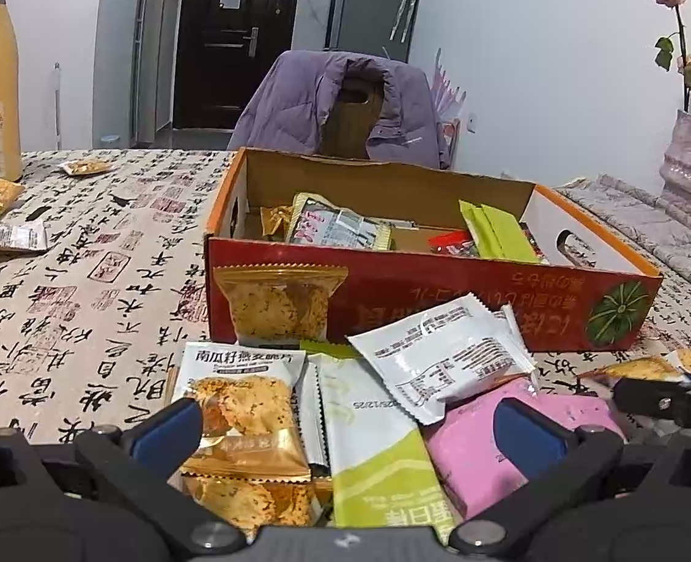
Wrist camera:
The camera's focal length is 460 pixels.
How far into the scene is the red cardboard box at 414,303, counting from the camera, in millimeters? Roughly 266 millimeters.
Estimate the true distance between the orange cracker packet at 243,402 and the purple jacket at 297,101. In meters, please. approx 1.127 meters
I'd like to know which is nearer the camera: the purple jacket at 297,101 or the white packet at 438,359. That's the white packet.
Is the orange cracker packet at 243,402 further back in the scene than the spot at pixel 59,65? no
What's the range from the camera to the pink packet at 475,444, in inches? About 7.5 inches from the camera.
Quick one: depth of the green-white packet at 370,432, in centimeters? The camera is 19.3 centimeters from the green-white packet at 370,432.
